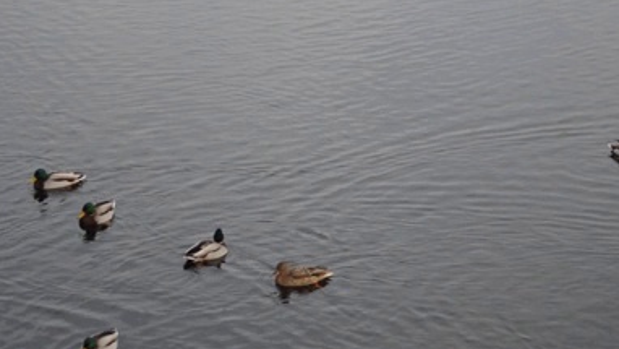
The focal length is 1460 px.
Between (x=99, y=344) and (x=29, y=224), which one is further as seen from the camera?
(x=29, y=224)

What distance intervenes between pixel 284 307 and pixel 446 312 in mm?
3766

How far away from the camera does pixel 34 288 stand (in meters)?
35.0

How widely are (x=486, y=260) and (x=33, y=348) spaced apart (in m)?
11.7

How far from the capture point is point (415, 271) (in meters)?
35.9

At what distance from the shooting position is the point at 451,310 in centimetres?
3391

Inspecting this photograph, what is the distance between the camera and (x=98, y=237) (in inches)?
1495

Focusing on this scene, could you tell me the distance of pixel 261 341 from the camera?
106 ft

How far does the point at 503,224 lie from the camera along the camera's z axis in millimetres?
38952

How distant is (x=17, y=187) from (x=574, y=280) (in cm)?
1597

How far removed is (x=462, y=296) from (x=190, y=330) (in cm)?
661

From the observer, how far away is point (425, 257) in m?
36.8

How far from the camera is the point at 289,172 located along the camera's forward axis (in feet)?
138

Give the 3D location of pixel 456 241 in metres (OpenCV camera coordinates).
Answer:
(3.81, 1.73, 37.84)

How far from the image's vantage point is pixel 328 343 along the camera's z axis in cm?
3241

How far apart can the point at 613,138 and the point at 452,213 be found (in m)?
7.91

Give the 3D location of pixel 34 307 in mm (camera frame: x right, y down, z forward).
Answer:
(-6391, 3092, 34008)

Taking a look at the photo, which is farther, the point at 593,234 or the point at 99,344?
the point at 593,234

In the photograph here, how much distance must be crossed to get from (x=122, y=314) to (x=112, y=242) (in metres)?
4.21

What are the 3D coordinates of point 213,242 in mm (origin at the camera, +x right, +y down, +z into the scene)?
(-2404, 1698, 36404)

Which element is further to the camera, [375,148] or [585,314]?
[375,148]
